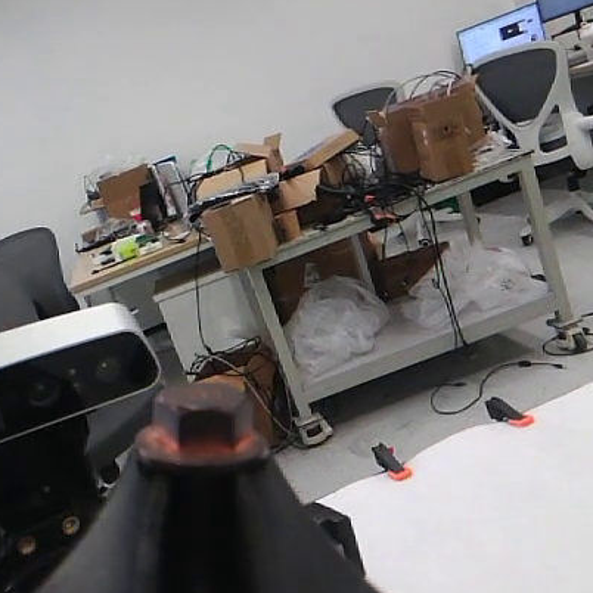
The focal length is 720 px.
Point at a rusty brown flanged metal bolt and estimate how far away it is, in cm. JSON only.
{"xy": [202, 422], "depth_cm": 10.2}
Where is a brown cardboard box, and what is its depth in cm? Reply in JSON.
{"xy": [118, 189], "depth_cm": 354.1}
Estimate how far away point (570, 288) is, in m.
2.625
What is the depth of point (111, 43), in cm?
350.1
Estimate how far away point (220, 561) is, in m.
0.106
